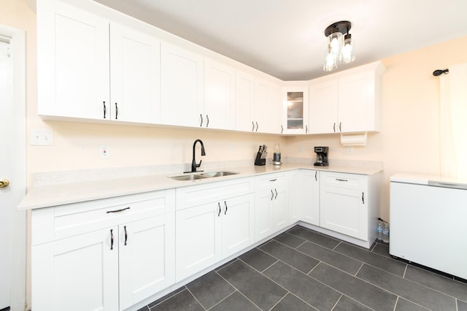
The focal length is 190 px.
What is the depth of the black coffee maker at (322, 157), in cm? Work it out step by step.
Edges: (321, 146), (321, 166)
Actual span ~ 32.1 cm
Span in the image = 166 - 146 = 20 px
Depth = focal length * actual span / span in the image = 190 * 32.1 / 20 = 304.9 cm
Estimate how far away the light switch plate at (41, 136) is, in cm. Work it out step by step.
Edges: (29, 137), (53, 137)
Actual span ~ 18.7 cm
Span in the image = 53 - 29 = 24 px
Depth = focal length * actual span / span in the image = 190 * 18.7 / 24 = 148.0 cm
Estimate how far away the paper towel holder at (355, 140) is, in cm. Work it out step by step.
Edges: (340, 140), (367, 139)
Actual span ~ 38.8 cm
Span in the image = sqrt((367 - 340)**2 + (140 - 139)**2) = 27 px
Depth = focal length * actual span / span in the image = 190 * 38.8 / 27 = 273.0 cm
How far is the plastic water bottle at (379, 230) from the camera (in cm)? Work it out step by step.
Edges: (379, 221), (379, 240)
Actual span ~ 25.5 cm
Span in the image = 240 - 221 = 19 px
Depth = focal length * actual span / span in the image = 190 * 25.5 / 19 = 255.0 cm
